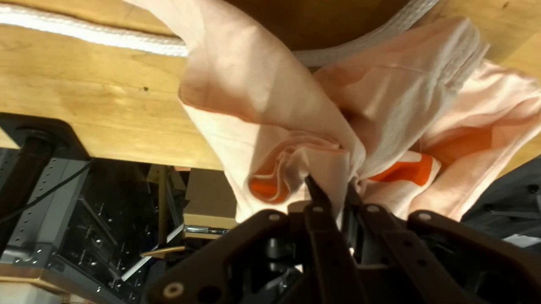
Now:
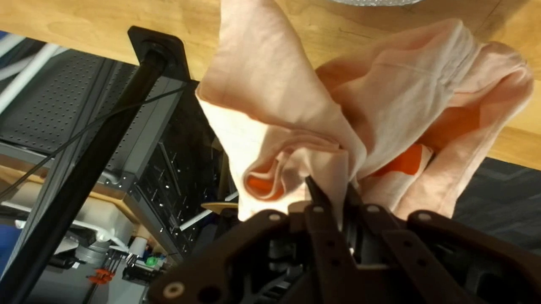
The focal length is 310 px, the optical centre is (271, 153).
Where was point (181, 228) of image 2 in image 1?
[123, 278]
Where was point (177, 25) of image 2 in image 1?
[57, 109]
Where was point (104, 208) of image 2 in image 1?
[16, 292]
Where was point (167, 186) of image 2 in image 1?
[98, 240]
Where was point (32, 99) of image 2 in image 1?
out of view
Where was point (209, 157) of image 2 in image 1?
[146, 193]
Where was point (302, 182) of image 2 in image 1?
moved
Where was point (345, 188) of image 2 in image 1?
on the gripper
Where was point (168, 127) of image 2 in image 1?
[88, 178]
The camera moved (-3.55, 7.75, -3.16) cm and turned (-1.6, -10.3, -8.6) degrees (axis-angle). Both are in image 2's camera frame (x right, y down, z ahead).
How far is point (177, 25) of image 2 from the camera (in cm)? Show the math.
Same point in image 1: (57, 109)
Lens distortion: small
Corrected for the turn = (57, 109) rotated by (1.6, 10.3, 8.6) degrees = (138, 80)
Shift in y = 80 - 25 = 55 px
Pixels from centre = 80 - 153 = -73 px
Depth = (focal length * move down - pixels from centre * move ahead) / shift = (310 * 7.75 - (-73) * (-3.16)) / 55 = (2402.5 - 230.68) / 55 = 2171.82 / 55 = 39.5 cm
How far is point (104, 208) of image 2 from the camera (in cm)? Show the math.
Same point in image 1: (16, 292)
Lens distortion: small
Corrected for the turn = (16, 292) rotated by (1.6, 10.3, 8.6) degrees = (86, 235)
Shift in y = 235 - 208 = 27 px
Pixels from centre = 235 - 153 = 82 px
Depth = (focal length * move down - pixels from centre * move ahead) / shift = (310 * 7.75 - 82 * (-3.16)) / 27 = (2402.5 - (-259.12)) / 27 = 2661.62 / 27 = 98.6 cm
